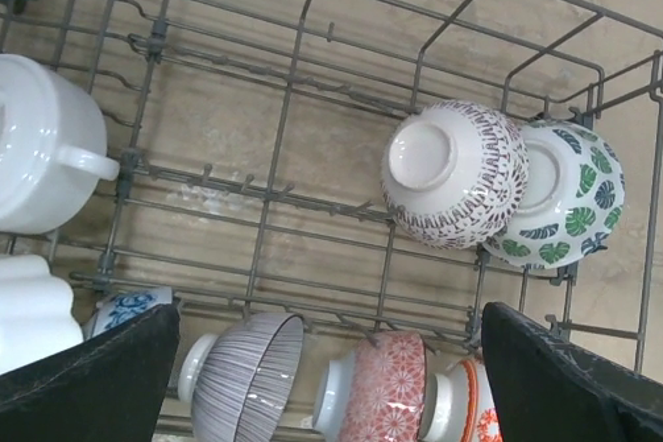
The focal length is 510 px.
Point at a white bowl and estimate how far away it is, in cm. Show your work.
Position in the image: (454, 160)
Edges: (449, 246), (460, 102)
Span in the image = √((460 − 449)² + (246 − 102)²) = 144 px
Physical span ≈ 10.2 cm
Distance = focal length × physical span ÷ span in the image = 510 × 10.2 ÷ 144 = 36.1 cm
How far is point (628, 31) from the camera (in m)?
0.58
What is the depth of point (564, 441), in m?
0.09
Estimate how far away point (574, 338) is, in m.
0.52
